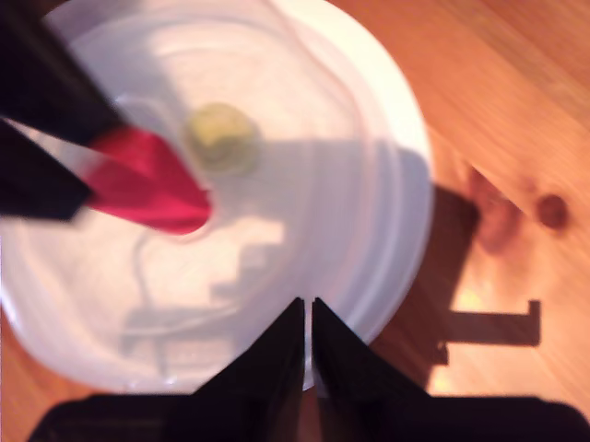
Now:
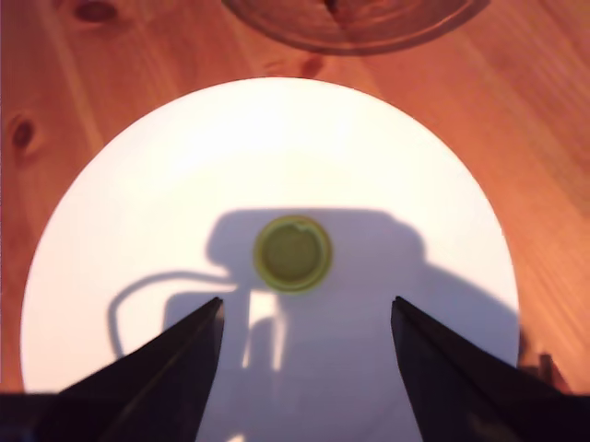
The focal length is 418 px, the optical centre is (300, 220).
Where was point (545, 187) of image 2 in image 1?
[438, 17]
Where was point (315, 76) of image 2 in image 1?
out of view
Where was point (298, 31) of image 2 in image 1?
out of view
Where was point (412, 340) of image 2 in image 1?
on the gripper
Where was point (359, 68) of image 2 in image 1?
out of view
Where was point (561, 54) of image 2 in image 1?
out of view
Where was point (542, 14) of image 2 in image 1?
out of view
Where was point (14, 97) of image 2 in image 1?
out of view
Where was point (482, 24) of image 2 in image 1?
out of view
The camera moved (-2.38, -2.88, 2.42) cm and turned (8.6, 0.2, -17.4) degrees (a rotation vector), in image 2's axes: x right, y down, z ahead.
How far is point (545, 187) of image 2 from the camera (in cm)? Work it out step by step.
Same point in image 1: (438, 17)
Lens distortion: small
Corrected for the turn = (438, 17) rotated by (-8.6, -0.2, 17.4) degrees = (472, 136)
Disparity in x = 472 - 545 = -73 px
Pixels from centre = 472 - 300 = 172 px
Depth = (focal length * move right - pixels from centre * move ahead) / disparity = (418 * (-2.38) - 172 * 2.42) / (-73) = (-994.84 - 416.24) / (-73) = -1411.08 / (-73) = 19.3 cm
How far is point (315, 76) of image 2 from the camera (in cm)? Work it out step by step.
Same point in image 1: out of view, so can't triangulate
Depth ~ 22.2 cm
